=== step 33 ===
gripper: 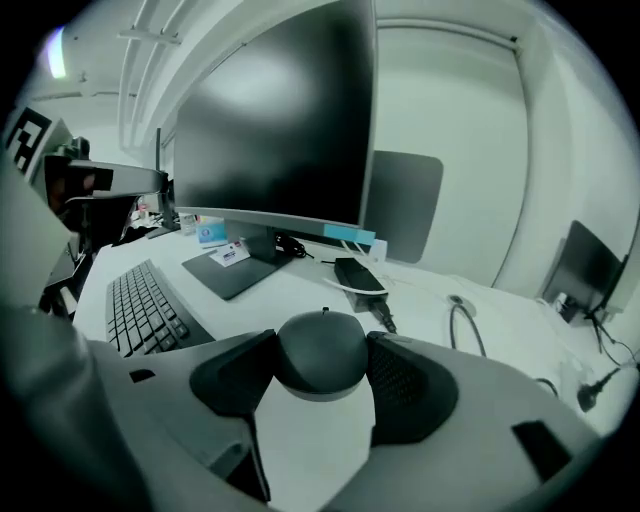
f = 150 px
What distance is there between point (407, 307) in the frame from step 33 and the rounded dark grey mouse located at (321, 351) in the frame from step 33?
190 millimetres
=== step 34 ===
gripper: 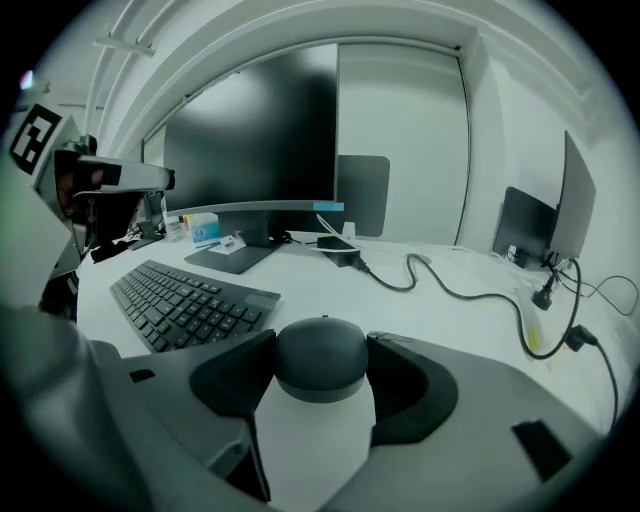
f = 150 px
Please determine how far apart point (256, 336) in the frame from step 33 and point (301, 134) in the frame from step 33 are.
176 millimetres
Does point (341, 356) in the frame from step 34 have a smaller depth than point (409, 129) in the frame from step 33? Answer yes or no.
yes
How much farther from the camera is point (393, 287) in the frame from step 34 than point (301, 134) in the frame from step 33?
98 millimetres
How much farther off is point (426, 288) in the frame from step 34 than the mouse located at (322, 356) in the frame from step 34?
140 millimetres
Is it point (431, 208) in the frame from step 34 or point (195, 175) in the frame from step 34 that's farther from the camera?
point (431, 208) in the frame from step 34
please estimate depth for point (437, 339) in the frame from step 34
132 millimetres
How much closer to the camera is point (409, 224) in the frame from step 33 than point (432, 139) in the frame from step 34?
170 millimetres
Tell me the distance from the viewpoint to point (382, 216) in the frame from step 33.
309 millimetres
